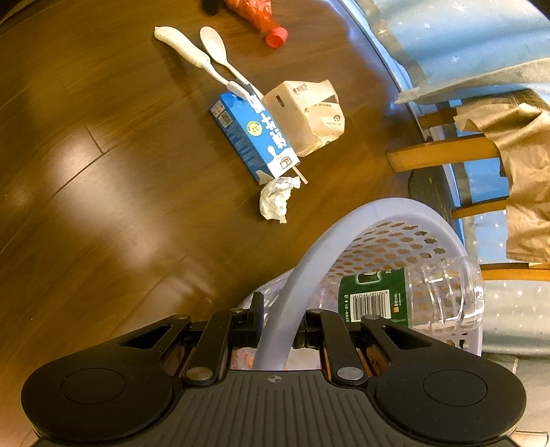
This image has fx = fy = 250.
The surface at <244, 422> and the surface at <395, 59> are 83.4 cm apart.
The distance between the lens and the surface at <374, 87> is 53.4 cm.
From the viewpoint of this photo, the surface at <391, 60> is 59.8 cm away.
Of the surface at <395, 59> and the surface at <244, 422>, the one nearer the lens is the surface at <244, 422>.
